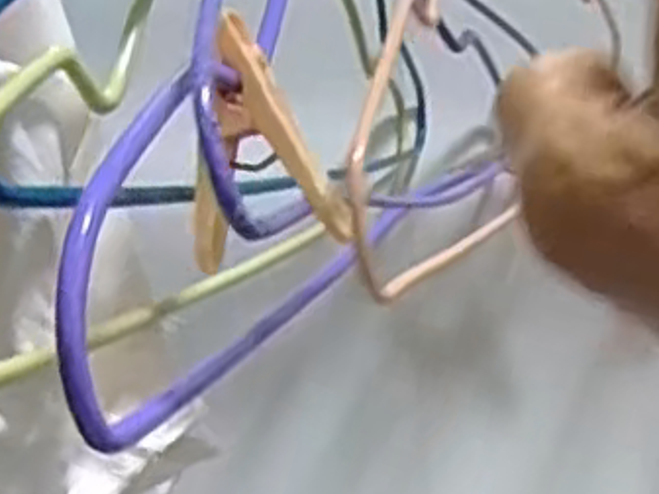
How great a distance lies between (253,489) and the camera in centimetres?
54.0

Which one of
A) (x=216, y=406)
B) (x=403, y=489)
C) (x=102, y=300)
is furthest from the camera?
(x=403, y=489)

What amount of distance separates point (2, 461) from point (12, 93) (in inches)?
2.69

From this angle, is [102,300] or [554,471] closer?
[102,300]

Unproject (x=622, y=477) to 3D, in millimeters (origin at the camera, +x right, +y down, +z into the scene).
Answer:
(153, 120, 621)

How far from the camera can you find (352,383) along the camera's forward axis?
564mm

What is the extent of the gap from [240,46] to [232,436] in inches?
12.28

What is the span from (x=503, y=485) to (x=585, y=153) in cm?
45.6

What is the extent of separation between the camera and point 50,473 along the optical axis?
9.07 inches

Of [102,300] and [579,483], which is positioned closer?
[102,300]

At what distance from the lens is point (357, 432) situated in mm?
566

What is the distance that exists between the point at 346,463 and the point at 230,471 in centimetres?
6.0

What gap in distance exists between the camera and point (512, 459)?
0.604 meters

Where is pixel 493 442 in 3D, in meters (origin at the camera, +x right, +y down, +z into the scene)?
(0.083, 0.099, 0.600)

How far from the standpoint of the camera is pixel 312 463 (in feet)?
1.817

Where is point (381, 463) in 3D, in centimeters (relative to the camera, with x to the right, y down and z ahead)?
(2.5, 10.5, 57.2)

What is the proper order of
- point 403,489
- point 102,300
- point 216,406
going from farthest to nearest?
point 403,489 → point 216,406 → point 102,300

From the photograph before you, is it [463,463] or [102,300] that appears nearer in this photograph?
[102,300]

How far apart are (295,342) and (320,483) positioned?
6.9cm

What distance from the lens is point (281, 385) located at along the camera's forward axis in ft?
1.781

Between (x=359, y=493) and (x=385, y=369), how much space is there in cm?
6.0

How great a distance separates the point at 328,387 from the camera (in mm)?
556

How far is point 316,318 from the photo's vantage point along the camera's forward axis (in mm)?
553
